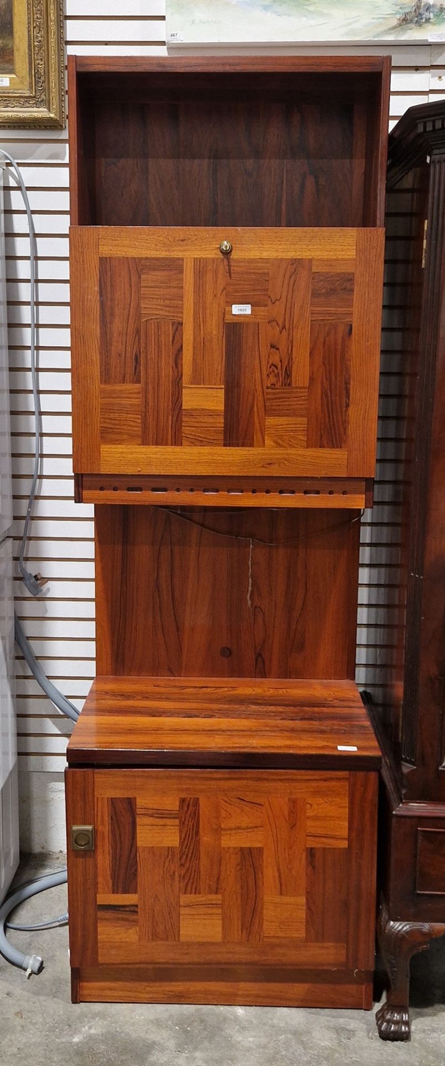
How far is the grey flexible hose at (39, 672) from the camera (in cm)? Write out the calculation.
Opposite edges: (14, 629), (75, 722)
Actual size: about 32.5 cm
Size in pixels = sqrt((75 - 14)^2 + (722 - 629)^2) = 111 px
Focal length: about 870 px
Distance = focal length * actual size / size in pixels = 870 * 32.5 / 111 = 254.7 cm
